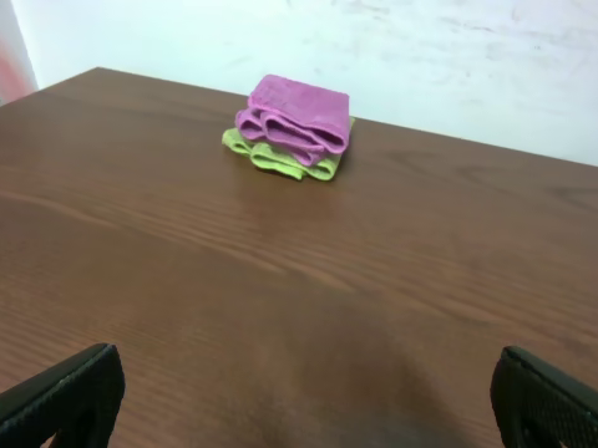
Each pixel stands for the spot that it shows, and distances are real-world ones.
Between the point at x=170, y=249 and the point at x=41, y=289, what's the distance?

roughly 3.9 inches

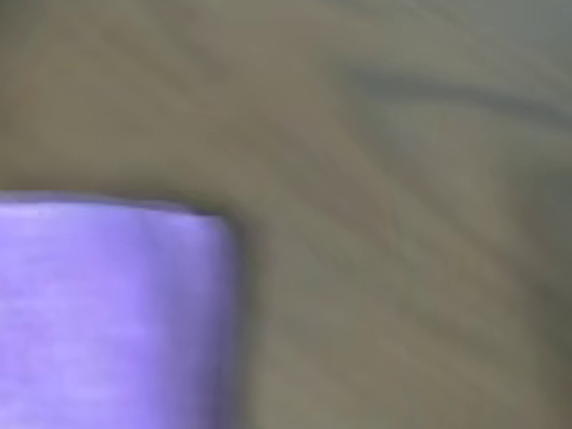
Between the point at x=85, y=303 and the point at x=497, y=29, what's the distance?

roughly 8.9 inches

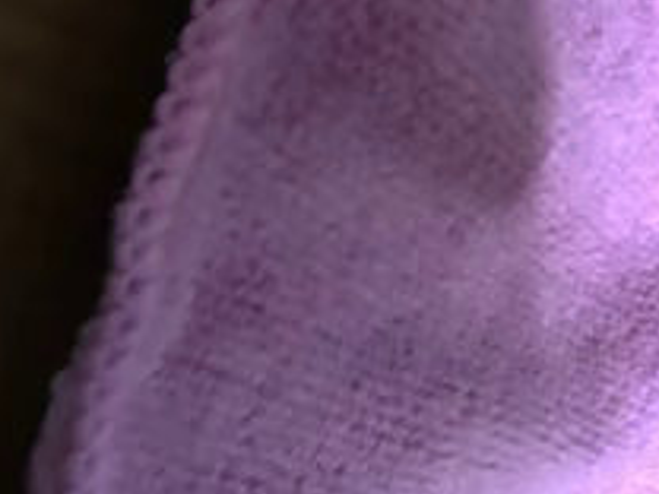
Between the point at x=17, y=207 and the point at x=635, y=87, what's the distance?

roughly 3.5 inches

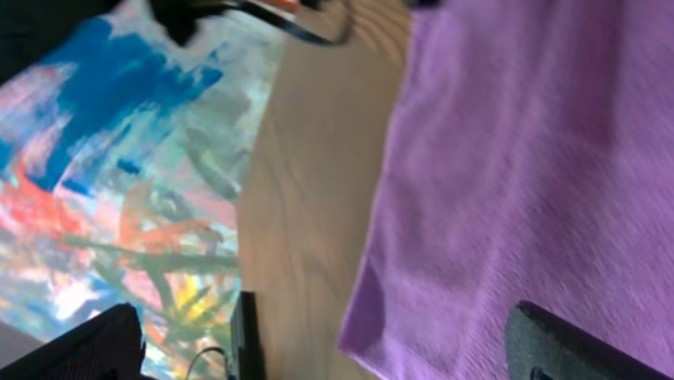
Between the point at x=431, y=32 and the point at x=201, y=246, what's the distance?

roughly 46.8 inches

